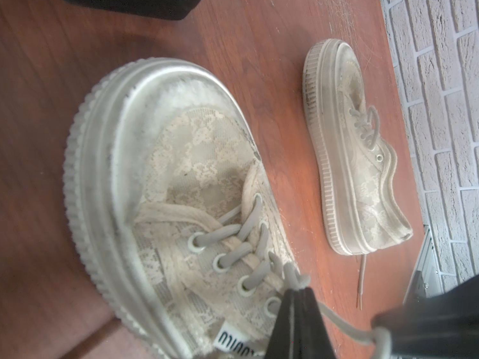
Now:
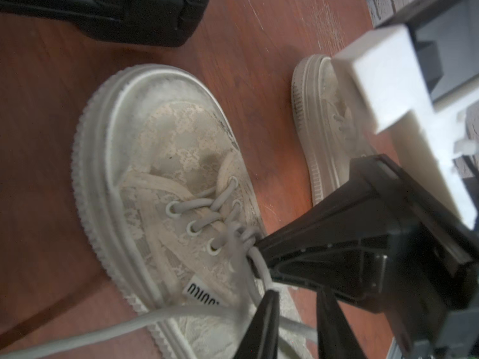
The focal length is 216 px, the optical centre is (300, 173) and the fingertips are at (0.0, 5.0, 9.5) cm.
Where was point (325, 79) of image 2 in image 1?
[342, 68]
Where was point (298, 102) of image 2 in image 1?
[311, 92]
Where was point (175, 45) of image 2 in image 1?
[176, 17]
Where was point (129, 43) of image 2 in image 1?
[116, 11]
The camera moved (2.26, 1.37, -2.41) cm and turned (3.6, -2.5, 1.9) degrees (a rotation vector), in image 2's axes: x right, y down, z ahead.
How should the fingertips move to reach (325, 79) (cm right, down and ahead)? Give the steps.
Same point in image 1: (342, 68)
Lens distortion: small
Corrected for the turn = (342, 68) rotated by (-3.6, 2.5, -1.9) degrees = (347, 82)
Shift in x = 347 - 325 = 22 px
Pixels from centre = 347 - 300 = 47 px
Depth = (focal length * move right - pixels from centre * move ahead) / shift = (216 * 2.26 - 47 * (-2.41)) / 22 = (488.16 - (-113.27)) / 22 = 601.43 / 22 = 27.3 cm
Right of the camera ≈ 3.3 cm
Down from the camera ≈ -11.1 cm
Offset = (right, down, depth) - fingertips = (3.3, -11.1, 27.3) - (0.0, 5.0, 9.5) = (3.3, -16.1, 17.8) cm
Would closing now pinch that exact spot? no
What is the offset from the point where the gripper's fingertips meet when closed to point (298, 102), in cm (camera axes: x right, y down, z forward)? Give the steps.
Same point in image 1: (311, 92)
Lens distortion: small
Corrected for the turn = (311, 92) rotated by (-3.6, 2.5, -1.9) degrees = (318, 106)
Shift in x = 318 - 298 = 20 px
Pixels from centre = 318 - 300 = 18 px
Depth = (focal length * move right - pixels from centre * move ahead) / shift = (216 * 2.26 - 18 * (-2.41)) / 20 = (488.16 - (-43.38)) / 20 = 531.54 / 20 = 26.6 cm
Right of the camera ≈ -0.2 cm
Down from the camera ≈ -8.2 cm
Offset = (right, down, depth) - fingertips = (-0.2, -8.2, 26.6) - (0.0, 5.0, 9.5) = (-0.2, -13.2, 17.1) cm
Would closing now pinch that exact spot? no
